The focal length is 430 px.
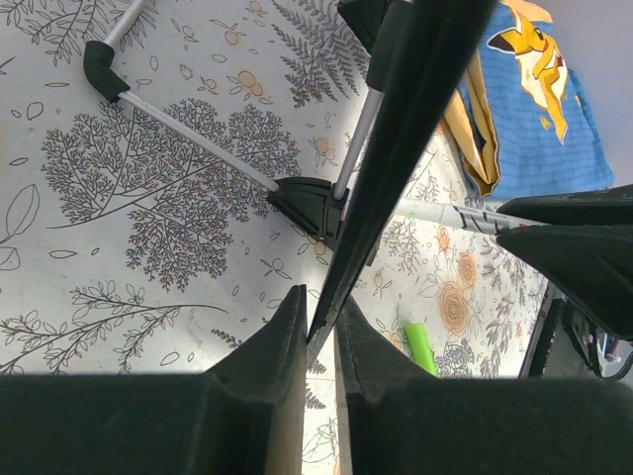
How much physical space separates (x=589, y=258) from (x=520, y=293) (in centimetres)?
25.7

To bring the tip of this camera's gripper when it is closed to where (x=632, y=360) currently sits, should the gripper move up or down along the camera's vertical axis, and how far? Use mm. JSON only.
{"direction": "down", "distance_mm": 149}

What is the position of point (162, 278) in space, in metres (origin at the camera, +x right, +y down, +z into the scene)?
(-0.067, 0.018, 0.186)

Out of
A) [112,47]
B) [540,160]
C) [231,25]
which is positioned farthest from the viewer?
[540,160]

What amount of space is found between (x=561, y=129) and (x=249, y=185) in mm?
534

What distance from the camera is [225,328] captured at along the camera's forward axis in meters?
0.200

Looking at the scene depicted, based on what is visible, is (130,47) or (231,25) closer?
(130,47)

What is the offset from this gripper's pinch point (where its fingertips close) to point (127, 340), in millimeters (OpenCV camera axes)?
(-78, 21, 23)

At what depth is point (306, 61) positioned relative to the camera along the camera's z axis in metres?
0.276

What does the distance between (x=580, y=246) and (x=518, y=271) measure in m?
0.265

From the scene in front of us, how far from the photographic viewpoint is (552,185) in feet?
1.659

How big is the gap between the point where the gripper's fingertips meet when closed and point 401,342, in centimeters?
14.9

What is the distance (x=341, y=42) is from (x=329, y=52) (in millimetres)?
20

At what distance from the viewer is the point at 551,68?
589 millimetres

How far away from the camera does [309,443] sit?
8.54 inches

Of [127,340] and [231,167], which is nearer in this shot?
[127,340]

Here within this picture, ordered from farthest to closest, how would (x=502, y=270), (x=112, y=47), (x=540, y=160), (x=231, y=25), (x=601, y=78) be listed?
(x=601, y=78) > (x=540, y=160) > (x=502, y=270) > (x=231, y=25) > (x=112, y=47)

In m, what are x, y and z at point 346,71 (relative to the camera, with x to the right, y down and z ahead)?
(0.022, -0.117, 0.301)

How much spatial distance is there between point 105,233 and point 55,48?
0.259ft

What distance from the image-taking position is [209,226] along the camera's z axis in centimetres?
20.6

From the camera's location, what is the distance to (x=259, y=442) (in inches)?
1.82

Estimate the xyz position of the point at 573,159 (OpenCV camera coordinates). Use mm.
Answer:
(361, -109, 584)

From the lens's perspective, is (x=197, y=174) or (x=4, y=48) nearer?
(x=4, y=48)

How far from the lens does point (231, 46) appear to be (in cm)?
23.9

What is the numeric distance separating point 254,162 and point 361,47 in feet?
0.494

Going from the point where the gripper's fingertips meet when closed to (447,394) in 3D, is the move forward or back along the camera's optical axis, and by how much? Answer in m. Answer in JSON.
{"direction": "back", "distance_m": 0.116}

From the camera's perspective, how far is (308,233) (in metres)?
0.246
